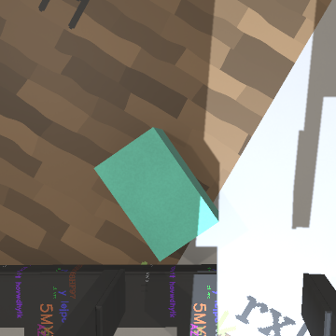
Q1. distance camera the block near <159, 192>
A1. 137 millimeters

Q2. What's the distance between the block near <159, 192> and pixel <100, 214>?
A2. 39 millimeters

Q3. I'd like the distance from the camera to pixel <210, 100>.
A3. 153 millimeters

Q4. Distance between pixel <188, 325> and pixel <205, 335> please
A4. 8 millimeters

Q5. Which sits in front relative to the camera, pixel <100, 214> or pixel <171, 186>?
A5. pixel <171, 186>

